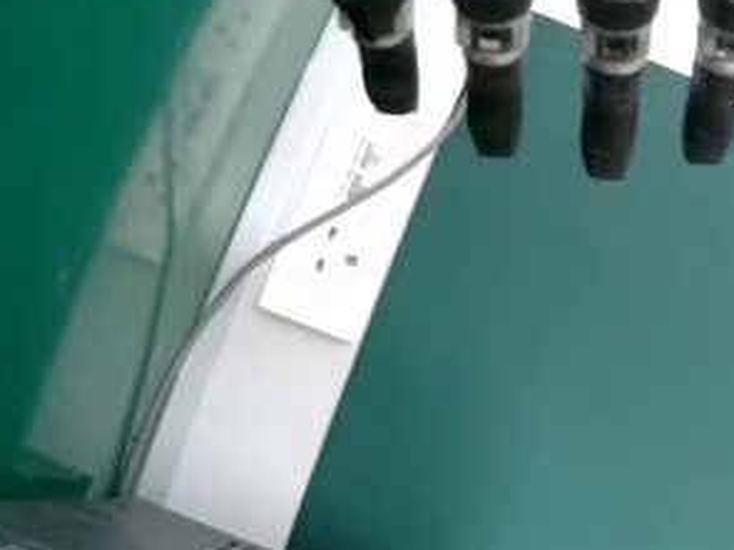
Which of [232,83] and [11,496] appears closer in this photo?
[11,496]

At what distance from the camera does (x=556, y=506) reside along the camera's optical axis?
601mm

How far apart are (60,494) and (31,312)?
0.118 m

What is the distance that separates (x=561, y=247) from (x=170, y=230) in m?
0.275

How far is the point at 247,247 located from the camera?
1.874ft

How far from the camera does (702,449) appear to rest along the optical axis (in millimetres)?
614

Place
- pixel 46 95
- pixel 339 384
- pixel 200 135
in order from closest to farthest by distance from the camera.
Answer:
pixel 46 95 → pixel 200 135 → pixel 339 384

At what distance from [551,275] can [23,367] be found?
0.376 meters

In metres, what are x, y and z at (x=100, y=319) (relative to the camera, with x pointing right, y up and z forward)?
(-0.106, -0.019, 0.390)

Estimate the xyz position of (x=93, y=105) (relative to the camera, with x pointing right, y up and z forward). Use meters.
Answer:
(-0.091, 0.054, 0.316)

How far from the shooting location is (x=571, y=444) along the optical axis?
60.7 cm

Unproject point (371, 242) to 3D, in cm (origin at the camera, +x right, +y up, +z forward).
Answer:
(0.3, 2.0, 60.4)

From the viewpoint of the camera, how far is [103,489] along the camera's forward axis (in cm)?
46.5

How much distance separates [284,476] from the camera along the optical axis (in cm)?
58.5

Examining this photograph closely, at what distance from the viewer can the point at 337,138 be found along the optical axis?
1.933 ft

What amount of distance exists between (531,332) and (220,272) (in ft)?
0.644

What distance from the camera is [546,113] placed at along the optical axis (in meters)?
0.628

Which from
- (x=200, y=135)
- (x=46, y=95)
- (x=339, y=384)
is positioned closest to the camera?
(x=46, y=95)

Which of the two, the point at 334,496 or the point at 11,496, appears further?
the point at 334,496

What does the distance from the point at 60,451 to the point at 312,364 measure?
0.747ft

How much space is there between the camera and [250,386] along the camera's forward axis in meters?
0.589

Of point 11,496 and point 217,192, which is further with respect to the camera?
point 217,192

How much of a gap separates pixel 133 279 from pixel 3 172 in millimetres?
150
